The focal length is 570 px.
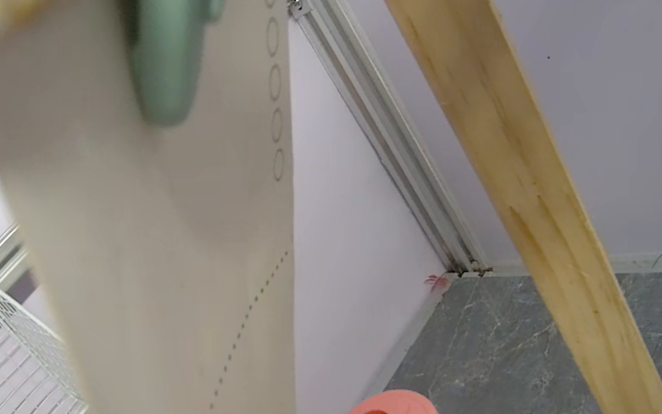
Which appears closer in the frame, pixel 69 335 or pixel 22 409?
pixel 69 335

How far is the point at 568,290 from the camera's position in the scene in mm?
267

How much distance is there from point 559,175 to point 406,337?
493 mm

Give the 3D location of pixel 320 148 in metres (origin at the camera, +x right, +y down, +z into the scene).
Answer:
(-0.017, -0.056, 0.655)

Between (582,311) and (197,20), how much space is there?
0.243 m

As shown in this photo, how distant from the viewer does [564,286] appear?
265 millimetres

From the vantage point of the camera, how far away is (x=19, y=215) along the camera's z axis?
0.056 meters

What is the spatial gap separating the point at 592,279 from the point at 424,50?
0.393ft

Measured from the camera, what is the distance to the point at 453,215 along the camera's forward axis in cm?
71.0

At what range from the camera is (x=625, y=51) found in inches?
20.91

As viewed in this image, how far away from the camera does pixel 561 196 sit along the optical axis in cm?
24.0

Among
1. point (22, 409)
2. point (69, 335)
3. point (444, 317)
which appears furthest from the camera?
point (444, 317)

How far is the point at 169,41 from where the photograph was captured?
7.3cm

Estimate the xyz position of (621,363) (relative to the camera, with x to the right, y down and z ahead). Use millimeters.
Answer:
(128, 69, 289)

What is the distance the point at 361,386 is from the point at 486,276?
187mm

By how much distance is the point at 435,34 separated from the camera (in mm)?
207

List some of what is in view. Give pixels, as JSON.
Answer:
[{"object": "postcard", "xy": [172, 272]}]

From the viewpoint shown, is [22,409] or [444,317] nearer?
[22,409]
